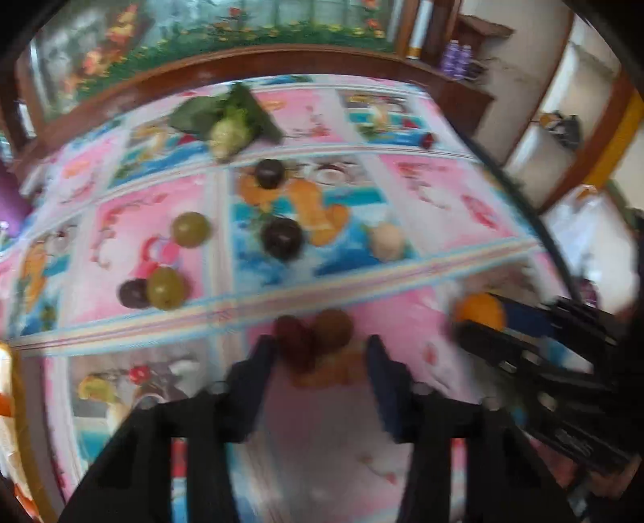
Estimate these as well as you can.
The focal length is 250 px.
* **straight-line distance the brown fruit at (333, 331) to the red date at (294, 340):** 2.0 centimetres
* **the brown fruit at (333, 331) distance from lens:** 11.9 centimetres
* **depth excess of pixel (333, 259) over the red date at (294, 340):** 4.3 centimetres
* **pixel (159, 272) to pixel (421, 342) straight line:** 15.9 centimetres
